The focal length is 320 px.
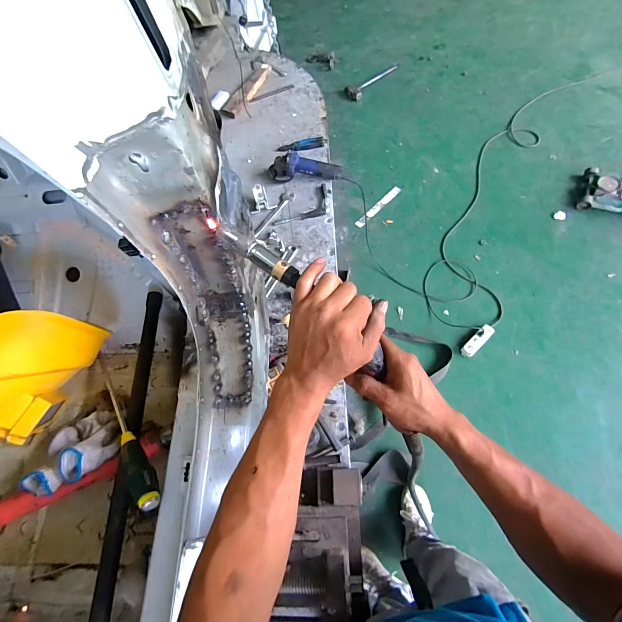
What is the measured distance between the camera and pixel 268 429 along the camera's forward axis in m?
0.319

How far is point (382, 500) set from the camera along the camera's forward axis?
1.264 meters

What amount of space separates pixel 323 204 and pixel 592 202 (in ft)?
5.218

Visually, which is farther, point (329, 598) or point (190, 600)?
point (329, 598)

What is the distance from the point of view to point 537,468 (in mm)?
1250

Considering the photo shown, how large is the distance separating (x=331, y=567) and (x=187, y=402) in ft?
1.159

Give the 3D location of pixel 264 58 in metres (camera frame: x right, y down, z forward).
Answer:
(-0.257, -1.387, 1.801)

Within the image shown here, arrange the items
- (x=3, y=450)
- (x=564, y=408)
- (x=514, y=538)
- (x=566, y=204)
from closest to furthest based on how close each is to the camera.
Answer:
(x=514, y=538) < (x=3, y=450) < (x=564, y=408) < (x=566, y=204)

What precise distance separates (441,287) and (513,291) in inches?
13.55

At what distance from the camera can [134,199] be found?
0.338 m

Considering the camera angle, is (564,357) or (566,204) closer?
(564,357)

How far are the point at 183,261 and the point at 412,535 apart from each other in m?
1.232

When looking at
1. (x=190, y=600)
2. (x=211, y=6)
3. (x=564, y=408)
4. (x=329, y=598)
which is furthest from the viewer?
(x=564, y=408)

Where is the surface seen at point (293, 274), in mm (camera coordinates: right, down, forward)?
(-20, -40, 356)

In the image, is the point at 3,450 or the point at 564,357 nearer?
the point at 3,450

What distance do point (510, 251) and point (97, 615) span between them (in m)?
1.992

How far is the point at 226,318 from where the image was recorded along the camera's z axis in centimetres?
49.6

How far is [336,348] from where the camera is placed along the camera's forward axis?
316 mm

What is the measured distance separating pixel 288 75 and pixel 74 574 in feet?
6.715

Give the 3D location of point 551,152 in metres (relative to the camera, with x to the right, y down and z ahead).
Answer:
(1.492, -0.981, 2.049)

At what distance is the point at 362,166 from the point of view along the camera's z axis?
2.069 m

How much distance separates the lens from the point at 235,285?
1.545 ft

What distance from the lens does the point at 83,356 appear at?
56.5cm
